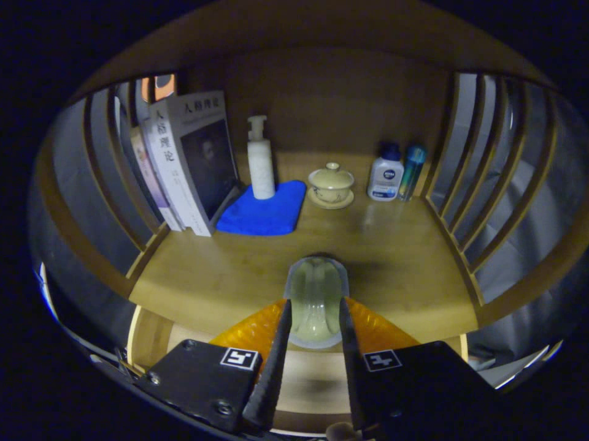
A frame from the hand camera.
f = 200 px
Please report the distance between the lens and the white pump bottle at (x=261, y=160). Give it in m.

0.341 m.

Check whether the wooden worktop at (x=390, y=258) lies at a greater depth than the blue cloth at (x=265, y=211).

No.

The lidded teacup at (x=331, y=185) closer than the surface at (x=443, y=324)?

No.

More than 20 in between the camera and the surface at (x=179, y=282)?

No.

